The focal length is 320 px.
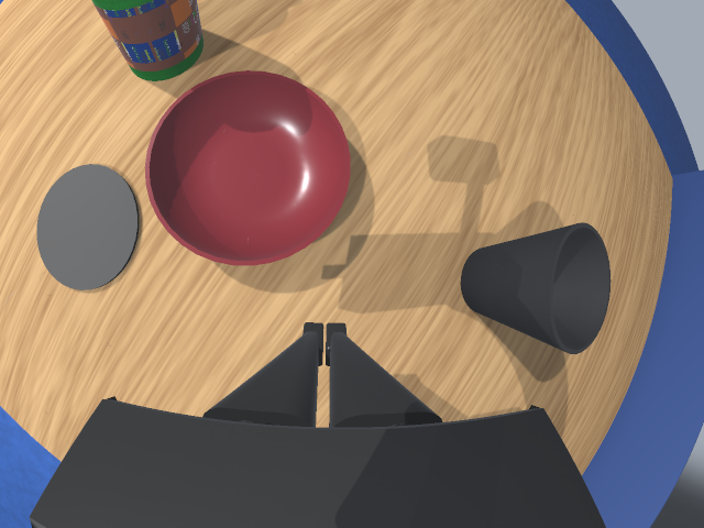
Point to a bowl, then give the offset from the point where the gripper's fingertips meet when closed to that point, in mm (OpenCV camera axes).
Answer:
[248,168], offset (-60, -94, 76)

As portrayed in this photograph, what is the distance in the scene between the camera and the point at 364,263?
0.23 meters

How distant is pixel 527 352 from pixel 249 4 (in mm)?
428

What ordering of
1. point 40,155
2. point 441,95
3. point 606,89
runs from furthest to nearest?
1. point 606,89
2. point 441,95
3. point 40,155

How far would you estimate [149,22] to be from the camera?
0.12 m

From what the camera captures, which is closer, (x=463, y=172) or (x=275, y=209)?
(x=275, y=209)

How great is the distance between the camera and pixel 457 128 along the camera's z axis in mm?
262

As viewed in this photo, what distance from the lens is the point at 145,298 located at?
18.7cm

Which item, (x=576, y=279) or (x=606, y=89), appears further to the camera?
(x=606, y=89)

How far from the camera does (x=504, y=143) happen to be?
0.28 meters

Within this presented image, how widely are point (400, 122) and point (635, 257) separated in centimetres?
46.4

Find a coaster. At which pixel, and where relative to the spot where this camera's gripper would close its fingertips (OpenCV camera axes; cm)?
(88, 227), offset (-17.5, -5.5, 4.0)

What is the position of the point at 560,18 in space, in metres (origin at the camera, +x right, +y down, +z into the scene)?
(0.373, -0.410, 0.346)

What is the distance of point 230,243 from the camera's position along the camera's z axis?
0.630 ft

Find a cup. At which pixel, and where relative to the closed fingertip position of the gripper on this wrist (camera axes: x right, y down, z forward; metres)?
[527,285], offset (0.120, -0.015, 0.049)

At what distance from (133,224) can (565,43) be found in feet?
2.02

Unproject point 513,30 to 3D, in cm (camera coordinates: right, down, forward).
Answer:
(22.0, -29.8, 29.9)

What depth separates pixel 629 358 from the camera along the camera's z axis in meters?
0.39

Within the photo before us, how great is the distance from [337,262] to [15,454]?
1461 millimetres

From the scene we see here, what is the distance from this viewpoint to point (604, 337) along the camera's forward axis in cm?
35.0
